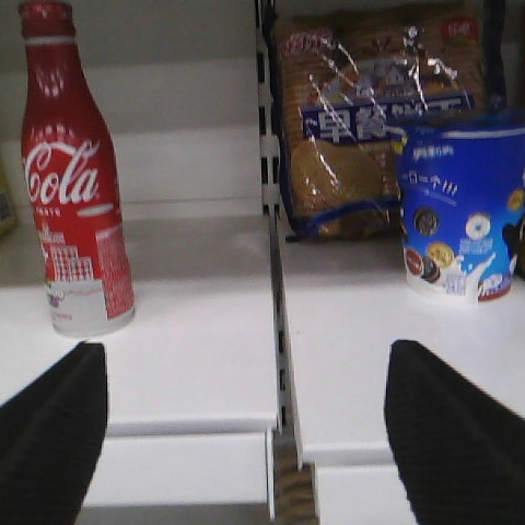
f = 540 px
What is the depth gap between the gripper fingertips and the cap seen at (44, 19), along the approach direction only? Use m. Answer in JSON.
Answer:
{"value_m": 0.208}
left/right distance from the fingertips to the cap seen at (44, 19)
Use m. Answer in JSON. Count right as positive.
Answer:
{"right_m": -0.104}
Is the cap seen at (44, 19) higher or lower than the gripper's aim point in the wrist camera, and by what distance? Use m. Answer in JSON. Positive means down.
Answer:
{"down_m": -0.082}
